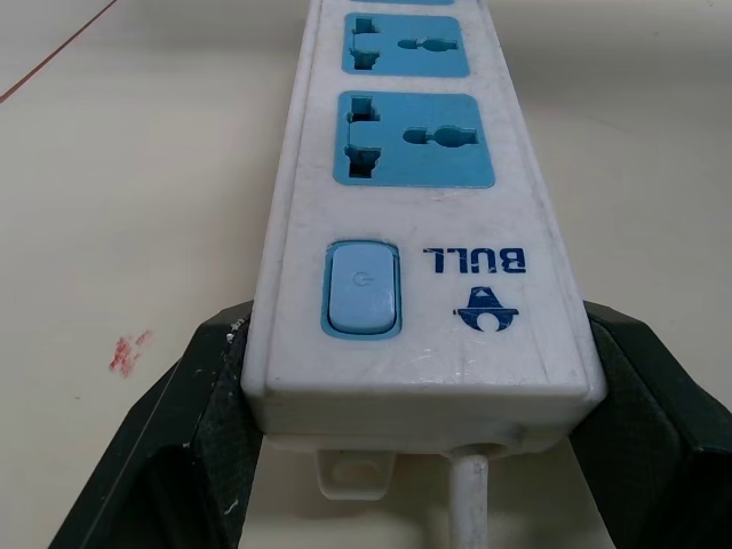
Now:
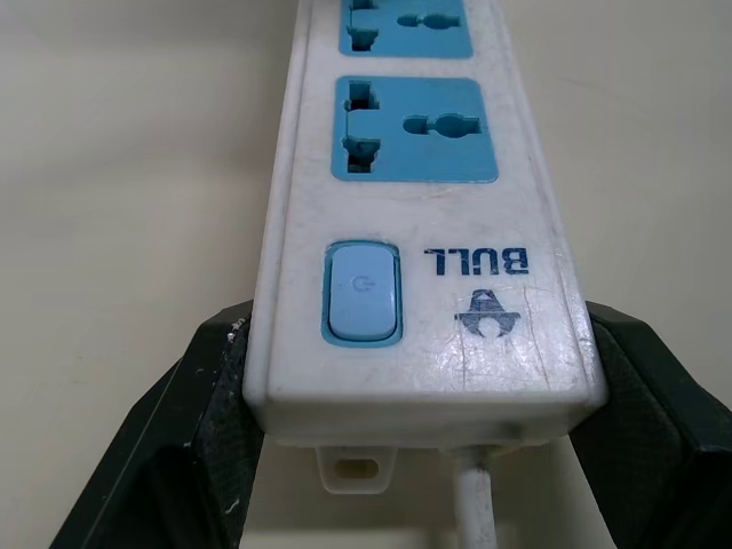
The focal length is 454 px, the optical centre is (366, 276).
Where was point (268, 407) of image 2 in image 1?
on the gripper
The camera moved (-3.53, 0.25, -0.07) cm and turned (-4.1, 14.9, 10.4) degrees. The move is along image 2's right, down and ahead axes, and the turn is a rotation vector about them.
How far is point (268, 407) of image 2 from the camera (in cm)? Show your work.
Match in image 1: it moves with the camera, so can't triangulate
Estimated depth ≈ 6.8 cm
